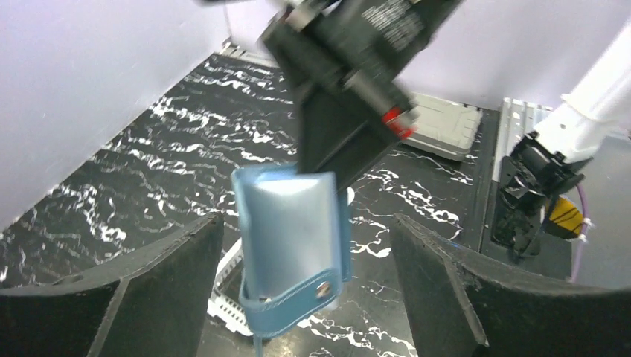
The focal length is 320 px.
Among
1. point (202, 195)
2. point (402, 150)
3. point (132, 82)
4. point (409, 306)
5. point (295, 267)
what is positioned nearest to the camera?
point (409, 306)

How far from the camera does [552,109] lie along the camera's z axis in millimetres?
705

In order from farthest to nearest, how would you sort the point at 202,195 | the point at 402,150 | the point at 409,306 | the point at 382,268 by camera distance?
the point at 402,150
the point at 202,195
the point at 382,268
the point at 409,306

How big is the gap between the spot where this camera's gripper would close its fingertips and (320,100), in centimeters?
7.9

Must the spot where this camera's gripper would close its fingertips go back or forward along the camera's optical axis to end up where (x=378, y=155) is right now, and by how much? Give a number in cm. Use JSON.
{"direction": "forward", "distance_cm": 5.1}

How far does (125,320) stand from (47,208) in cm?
65.5

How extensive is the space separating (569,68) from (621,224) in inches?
12.45

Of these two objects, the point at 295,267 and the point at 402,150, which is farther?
the point at 402,150

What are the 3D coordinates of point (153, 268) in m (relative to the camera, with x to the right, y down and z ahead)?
(-0.041, 0.023, 0.085)

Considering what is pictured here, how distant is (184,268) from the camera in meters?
0.11

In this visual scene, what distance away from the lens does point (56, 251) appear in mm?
516

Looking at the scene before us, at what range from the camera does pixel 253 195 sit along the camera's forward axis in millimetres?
214

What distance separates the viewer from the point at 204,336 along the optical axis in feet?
1.42

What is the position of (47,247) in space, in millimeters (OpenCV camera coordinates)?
(-429, 108, 520)

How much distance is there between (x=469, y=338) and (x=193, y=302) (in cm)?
8.8

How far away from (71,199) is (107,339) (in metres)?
0.65

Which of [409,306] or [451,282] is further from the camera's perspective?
[409,306]

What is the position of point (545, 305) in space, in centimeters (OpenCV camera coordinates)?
(3.9, 2.0, 5.2)

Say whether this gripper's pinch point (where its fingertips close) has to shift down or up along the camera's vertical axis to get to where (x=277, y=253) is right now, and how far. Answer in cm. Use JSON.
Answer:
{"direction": "down", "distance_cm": 3.2}

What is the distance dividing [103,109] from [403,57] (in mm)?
664

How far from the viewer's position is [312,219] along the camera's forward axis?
219 millimetres

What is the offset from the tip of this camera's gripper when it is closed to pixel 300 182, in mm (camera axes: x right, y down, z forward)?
(-3, -17, 63)

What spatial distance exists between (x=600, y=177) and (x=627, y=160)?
0.277ft

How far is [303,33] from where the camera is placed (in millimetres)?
171

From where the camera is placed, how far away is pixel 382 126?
0.611 feet

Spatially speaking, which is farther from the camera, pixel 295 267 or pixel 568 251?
pixel 568 251

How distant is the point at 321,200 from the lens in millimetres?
215
